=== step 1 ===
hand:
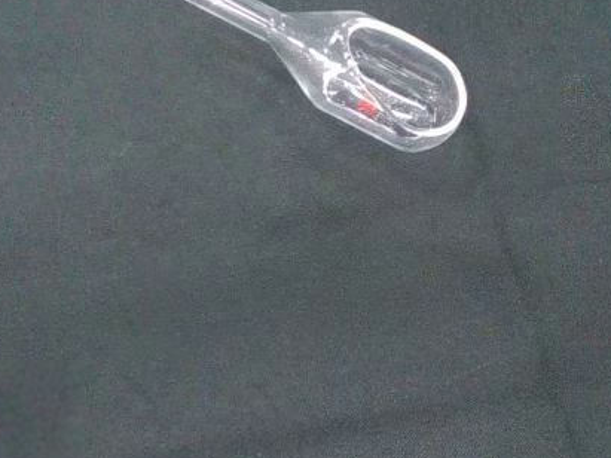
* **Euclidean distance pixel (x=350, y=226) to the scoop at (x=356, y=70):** 5.4cm
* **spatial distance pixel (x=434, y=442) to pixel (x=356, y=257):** 6.4cm
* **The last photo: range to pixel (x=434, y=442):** 26.9cm
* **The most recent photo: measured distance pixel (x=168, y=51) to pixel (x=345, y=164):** 7.6cm
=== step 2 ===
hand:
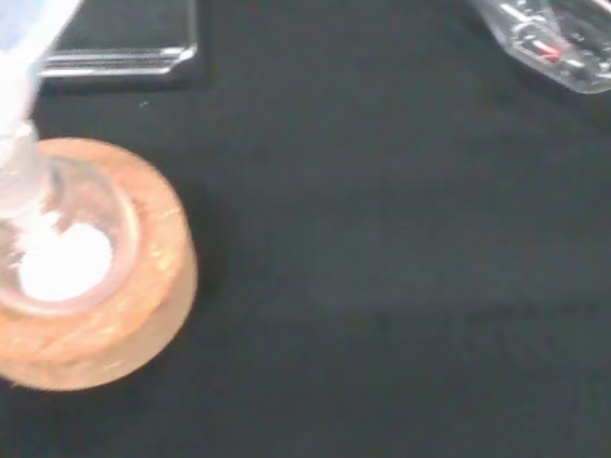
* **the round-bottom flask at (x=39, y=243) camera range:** 27.8cm
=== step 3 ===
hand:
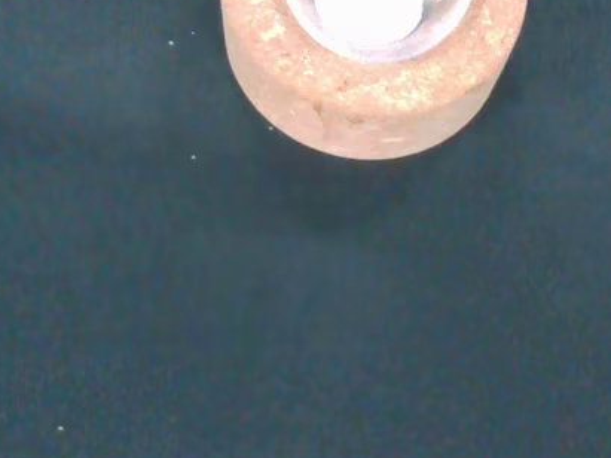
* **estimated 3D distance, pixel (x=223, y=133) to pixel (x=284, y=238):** 3.4cm
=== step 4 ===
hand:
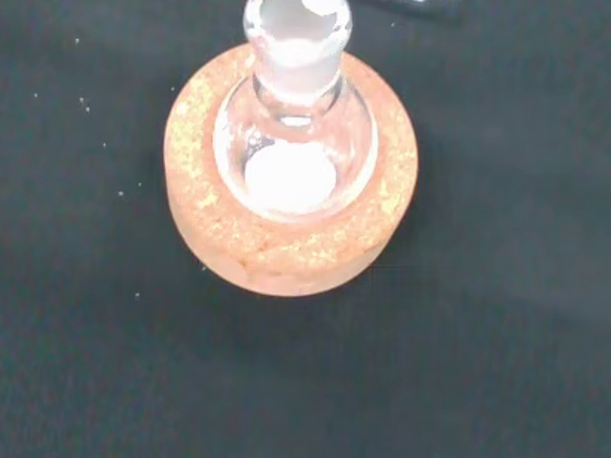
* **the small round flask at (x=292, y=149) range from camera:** 26.7cm
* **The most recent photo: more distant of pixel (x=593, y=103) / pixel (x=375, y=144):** pixel (x=593, y=103)
